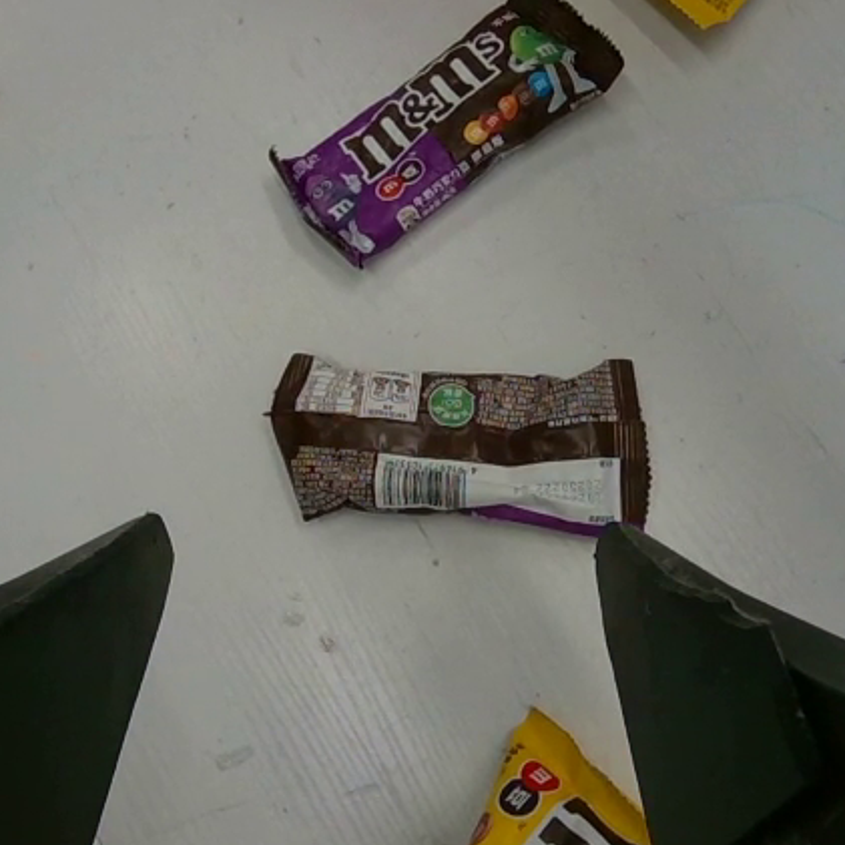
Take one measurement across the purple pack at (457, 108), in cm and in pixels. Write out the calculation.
Real span ≈ 12.6 cm
Opposite edges: (305, 216), (582, 20)
Span in the image = √((582 − 305)² + (216 − 20)²) = 339 px
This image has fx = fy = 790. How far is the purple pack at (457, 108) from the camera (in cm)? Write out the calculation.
Depth = focal length × real span / span in the image = 790 × 12.6 / 339 = 29.4 cm
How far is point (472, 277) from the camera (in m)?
0.298
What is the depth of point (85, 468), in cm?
30.8
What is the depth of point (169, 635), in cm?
28.8
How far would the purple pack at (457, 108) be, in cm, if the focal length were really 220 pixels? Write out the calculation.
Depth = focal length × real span / span in the image = 220 × 12.6 / 339 = 8.2 cm
